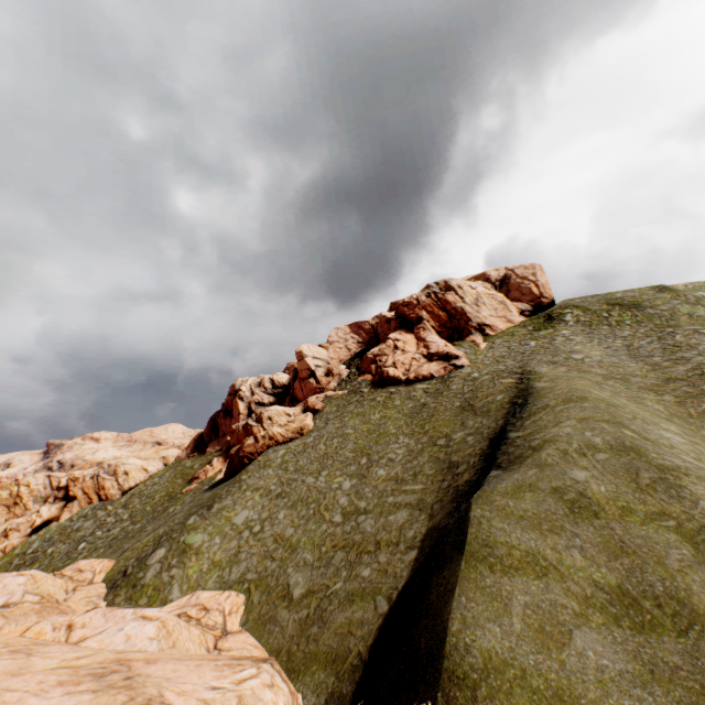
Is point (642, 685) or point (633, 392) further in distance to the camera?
point (633, 392)

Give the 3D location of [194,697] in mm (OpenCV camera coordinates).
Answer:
(-3962, 8656, 8836)

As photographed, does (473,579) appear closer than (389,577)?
Yes

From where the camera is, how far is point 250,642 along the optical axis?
56.5ft

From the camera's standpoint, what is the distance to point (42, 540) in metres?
48.9

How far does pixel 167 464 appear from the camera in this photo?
2495 inches

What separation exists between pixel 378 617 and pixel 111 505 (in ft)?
176

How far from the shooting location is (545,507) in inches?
506

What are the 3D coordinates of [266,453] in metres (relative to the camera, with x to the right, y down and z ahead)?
(-9.25, 10.78, 37.69)

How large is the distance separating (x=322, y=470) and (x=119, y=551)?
20.5m

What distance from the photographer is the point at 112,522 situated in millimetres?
46250

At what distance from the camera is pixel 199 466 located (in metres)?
54.3

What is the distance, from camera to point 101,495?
2219 inches

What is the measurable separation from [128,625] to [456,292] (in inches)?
2000

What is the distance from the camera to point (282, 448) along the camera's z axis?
3797 cm

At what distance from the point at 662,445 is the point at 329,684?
1746 centimetres

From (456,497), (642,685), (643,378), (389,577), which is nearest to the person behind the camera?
(642,685)

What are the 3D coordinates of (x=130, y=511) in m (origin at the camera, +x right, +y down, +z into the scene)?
(-29.97, 21.49, 47.59)

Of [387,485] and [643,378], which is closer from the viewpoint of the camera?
[387,485]

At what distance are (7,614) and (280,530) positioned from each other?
14.6 meters

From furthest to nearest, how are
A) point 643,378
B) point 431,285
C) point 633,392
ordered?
1. point 431,285
2. point 643,378
3. point 633,392

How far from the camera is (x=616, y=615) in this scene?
9406mm

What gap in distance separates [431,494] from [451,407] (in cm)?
1354
